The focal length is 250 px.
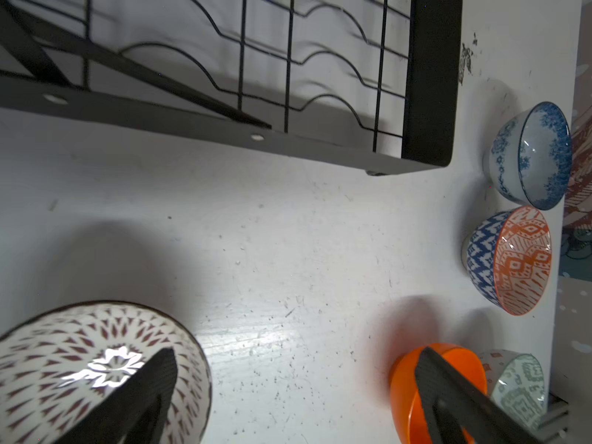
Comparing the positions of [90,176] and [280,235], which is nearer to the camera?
[90,176]

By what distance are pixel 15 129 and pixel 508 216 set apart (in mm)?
419

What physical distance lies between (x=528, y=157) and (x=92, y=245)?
49.6 cm

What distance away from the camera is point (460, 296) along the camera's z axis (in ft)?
1.08

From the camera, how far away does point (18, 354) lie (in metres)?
0.14

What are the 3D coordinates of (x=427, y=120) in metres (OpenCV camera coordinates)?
(0.114, -0.083, 0.216)

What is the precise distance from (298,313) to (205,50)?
0.709 feet

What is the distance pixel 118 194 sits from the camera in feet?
0.57

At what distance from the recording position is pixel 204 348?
20.3 centimetres

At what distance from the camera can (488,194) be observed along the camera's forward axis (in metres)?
0.34

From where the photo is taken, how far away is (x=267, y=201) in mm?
216

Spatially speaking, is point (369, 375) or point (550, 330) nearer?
point (369, 375)

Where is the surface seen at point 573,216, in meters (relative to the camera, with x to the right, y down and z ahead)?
(0.523, -0.010, 0.473)

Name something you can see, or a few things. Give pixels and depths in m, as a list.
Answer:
- blue-white floral bowl (529, 154): 0.339 m
- black-white radial bowl (55, 369): 0.160 m

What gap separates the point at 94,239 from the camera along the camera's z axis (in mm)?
169

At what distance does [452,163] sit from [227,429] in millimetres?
357

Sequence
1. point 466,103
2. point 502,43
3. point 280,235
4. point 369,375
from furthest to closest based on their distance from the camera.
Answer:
point 502,43 → point 466,103 → point 369,375 → point 280,235

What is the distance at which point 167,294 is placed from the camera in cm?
18.9
